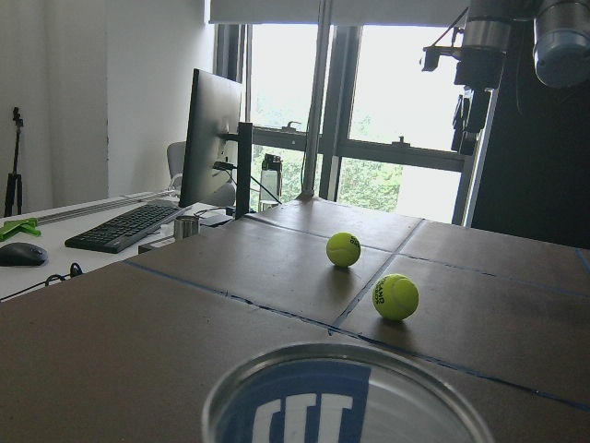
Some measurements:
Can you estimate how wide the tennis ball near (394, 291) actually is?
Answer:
I'd say 6 centimetres.
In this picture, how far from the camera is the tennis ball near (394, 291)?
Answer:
The tennis ball near (394, 291) sits about 61 centimetres away.
